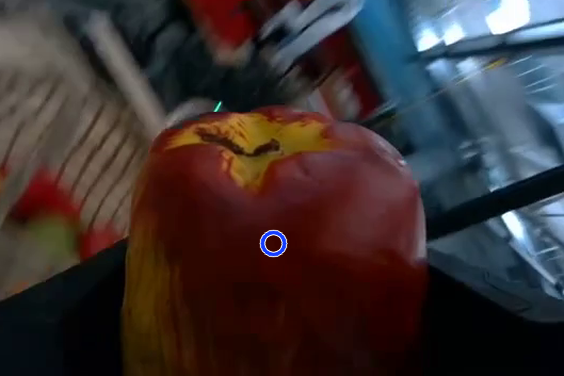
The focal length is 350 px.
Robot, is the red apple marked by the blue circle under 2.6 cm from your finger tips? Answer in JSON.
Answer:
{"result": false}
